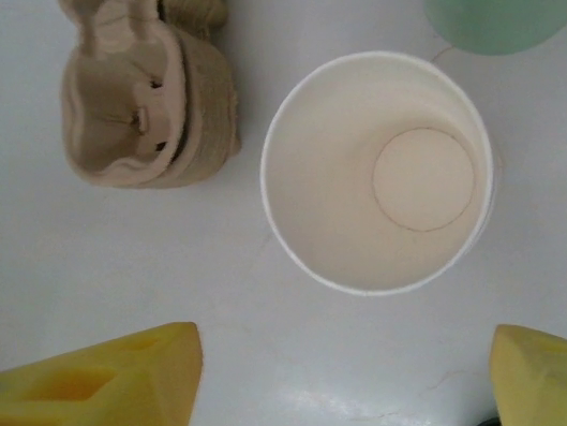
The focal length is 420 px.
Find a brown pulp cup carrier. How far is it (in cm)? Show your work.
Location: (148, 96)
Edges: (68, 64), (221, 55)
Size in pixels = √((221 - 68)² + (64 - 55)²) = 153 px
Actual size ≈ 10.6 cm
Depth = focal length × actual size / size in pixels = 420 × 10.6 / 153 = 29.1 cm
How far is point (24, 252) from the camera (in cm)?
44.2
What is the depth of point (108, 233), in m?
0.397
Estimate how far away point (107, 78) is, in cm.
29.9
